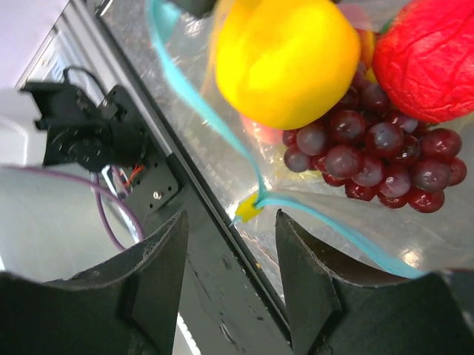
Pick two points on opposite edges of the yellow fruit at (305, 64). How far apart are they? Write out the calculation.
Actual size: about 7.5 cm
Opposite edges: (215, 64), (357, 64)
Size in pixels = 357 - 215 = 142 px
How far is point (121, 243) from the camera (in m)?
0.433
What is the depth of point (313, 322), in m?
0.077
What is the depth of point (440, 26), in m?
0.133
